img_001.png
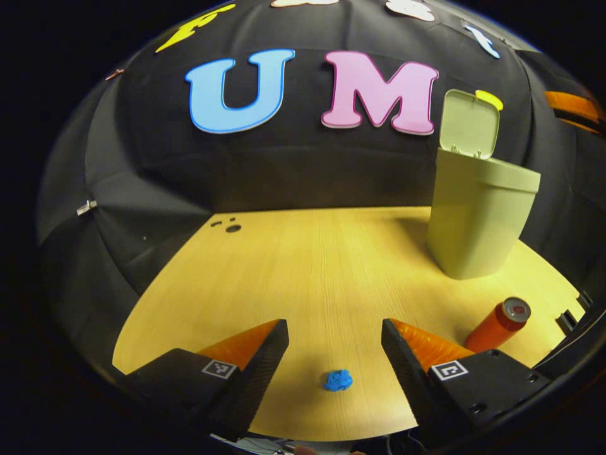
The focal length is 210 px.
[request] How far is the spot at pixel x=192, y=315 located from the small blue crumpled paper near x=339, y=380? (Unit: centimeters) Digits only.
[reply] 28.2
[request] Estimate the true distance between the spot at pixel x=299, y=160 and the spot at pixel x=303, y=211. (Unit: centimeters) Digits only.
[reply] 21.0
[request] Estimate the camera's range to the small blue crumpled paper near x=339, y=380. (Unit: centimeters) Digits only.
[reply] 17.9
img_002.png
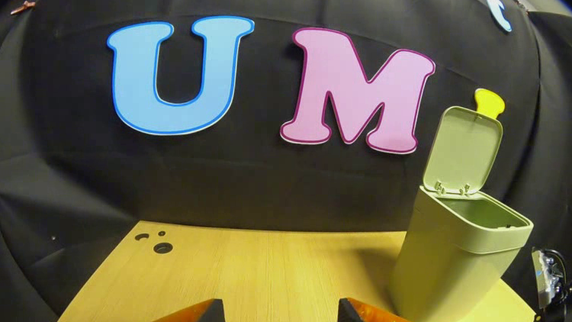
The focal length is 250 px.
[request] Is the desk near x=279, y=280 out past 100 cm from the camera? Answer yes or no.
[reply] No.
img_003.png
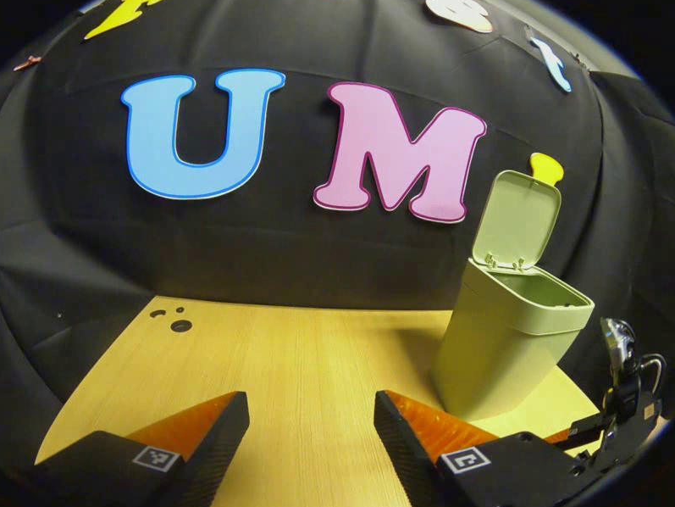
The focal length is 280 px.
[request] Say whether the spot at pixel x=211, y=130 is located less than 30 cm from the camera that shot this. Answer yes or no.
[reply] No.
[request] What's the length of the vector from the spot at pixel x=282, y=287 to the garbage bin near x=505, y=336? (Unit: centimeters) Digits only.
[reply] 50.1
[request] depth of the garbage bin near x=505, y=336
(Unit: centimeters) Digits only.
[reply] 31.5
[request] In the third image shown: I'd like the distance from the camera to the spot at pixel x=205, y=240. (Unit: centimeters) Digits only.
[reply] 55.6
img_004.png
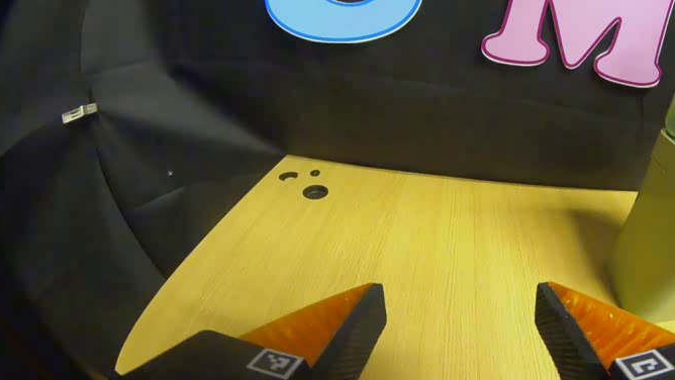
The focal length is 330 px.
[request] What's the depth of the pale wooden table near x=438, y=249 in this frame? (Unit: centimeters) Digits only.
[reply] 51.7
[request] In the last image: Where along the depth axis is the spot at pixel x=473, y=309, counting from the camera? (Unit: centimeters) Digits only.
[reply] 40.0
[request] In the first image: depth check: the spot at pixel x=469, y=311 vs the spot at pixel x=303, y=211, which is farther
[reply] spot at pixel x=303, y=211
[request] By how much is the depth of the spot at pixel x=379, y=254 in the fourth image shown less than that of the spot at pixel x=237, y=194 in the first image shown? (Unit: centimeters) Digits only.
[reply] 15.1
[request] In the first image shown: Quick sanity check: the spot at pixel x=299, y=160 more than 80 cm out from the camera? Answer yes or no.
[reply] No.
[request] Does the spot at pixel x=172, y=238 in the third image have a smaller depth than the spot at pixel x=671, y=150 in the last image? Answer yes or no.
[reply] No.
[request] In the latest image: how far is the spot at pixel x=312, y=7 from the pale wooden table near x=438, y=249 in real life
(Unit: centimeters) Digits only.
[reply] 50.8
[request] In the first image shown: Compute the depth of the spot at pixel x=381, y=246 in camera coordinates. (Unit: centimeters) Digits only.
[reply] 48.1
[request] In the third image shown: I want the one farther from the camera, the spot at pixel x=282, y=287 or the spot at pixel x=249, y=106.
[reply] spot at pixel x=282, y=287
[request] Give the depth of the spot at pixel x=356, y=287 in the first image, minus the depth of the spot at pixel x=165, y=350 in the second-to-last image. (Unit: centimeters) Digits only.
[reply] -9.7
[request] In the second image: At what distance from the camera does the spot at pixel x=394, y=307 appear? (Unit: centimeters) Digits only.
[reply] 40.8
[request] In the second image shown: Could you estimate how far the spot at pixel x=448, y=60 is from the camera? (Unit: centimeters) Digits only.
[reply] 49.6
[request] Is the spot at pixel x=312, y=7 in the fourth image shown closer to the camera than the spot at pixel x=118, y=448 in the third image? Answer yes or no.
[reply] No.
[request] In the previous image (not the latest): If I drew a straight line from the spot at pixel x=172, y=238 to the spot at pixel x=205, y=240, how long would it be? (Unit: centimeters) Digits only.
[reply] 8.3
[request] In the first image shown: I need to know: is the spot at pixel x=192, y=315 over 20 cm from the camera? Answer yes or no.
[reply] Yes.
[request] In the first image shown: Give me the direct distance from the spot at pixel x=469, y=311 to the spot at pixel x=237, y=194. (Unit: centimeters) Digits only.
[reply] 74.4
